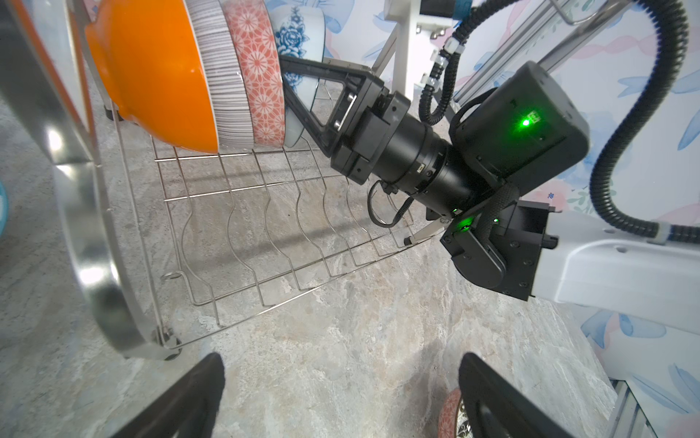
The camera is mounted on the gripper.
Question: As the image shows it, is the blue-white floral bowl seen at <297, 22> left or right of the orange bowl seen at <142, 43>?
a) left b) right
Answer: b)

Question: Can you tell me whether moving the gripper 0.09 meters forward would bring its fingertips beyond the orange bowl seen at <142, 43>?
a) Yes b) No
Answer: b)

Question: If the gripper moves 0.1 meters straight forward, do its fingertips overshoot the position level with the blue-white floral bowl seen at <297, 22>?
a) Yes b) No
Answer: b)

